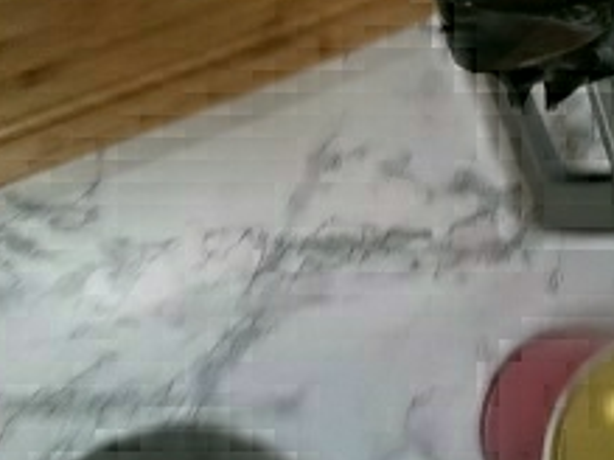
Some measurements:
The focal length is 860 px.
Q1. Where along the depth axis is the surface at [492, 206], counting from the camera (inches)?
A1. The surface at [492, 206] is at a depth of 18.1 inches.

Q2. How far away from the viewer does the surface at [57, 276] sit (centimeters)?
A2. Seen from the camera, the surface at [57, 276] lies at a depth of 40.9 centimeters.

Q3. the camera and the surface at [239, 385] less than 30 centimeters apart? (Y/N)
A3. N

